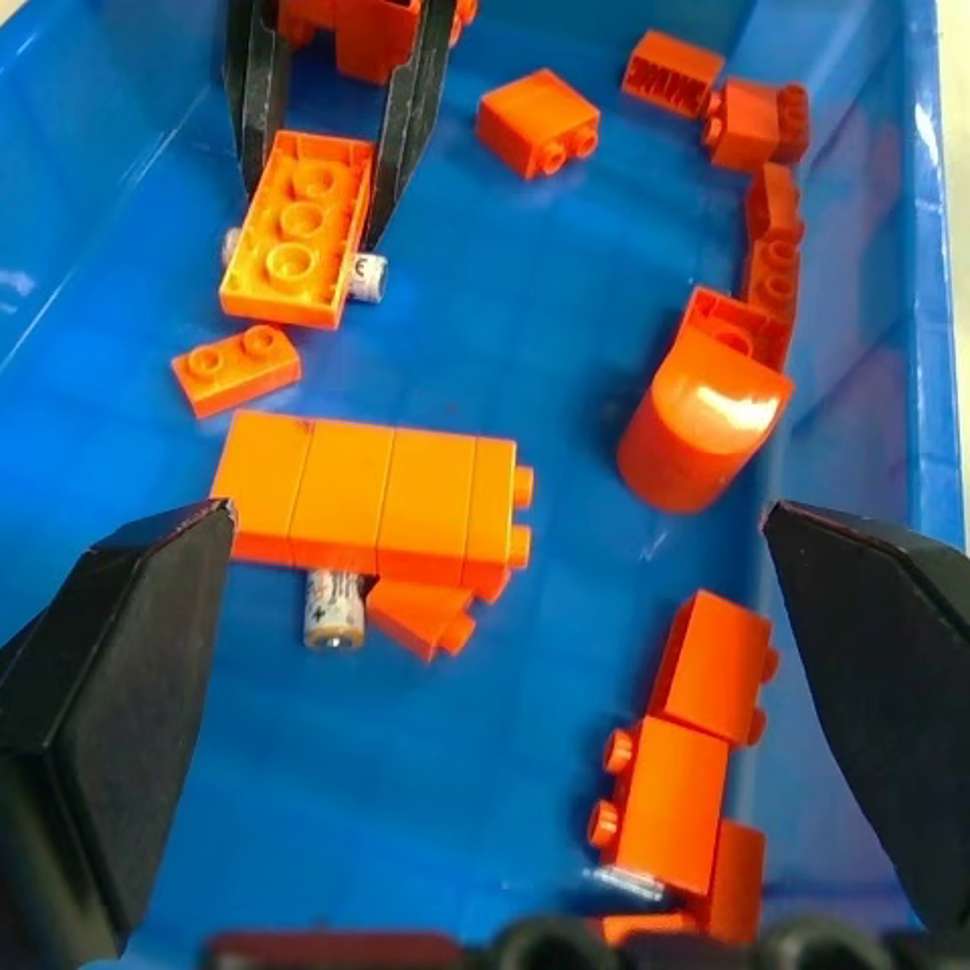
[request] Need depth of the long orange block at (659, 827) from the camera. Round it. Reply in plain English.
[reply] The long orange block at (659, 827) is at a depth of 15 cm.
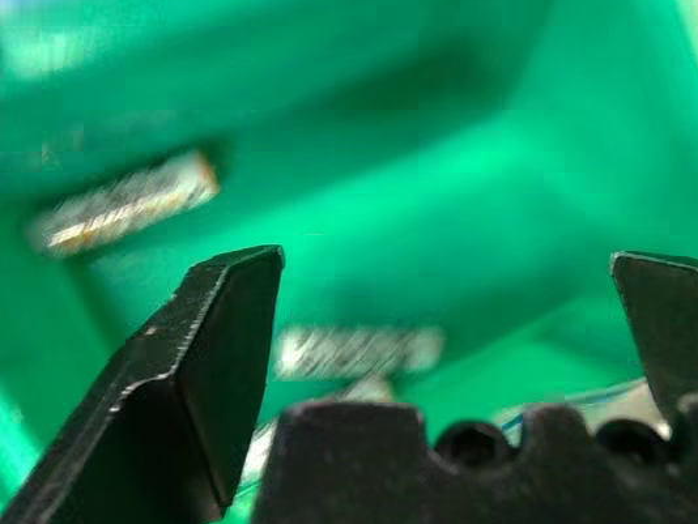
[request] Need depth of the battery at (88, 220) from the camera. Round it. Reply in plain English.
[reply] The battery at (88, 220) is at a depth of 13 cm.
